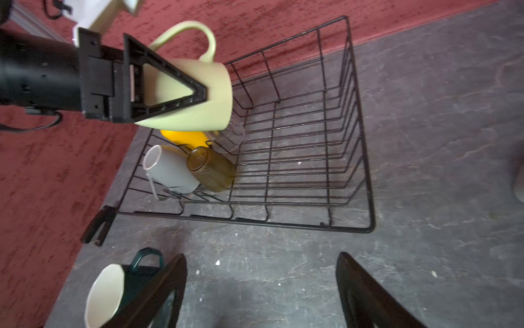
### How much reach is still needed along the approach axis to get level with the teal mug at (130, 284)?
The teal mug at (130, 284) is 11.5 cm ahead.

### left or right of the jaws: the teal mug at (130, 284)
Left, that's it.

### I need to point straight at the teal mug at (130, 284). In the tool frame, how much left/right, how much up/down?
You'd move 20.5 cm left and 20.5 cm down.

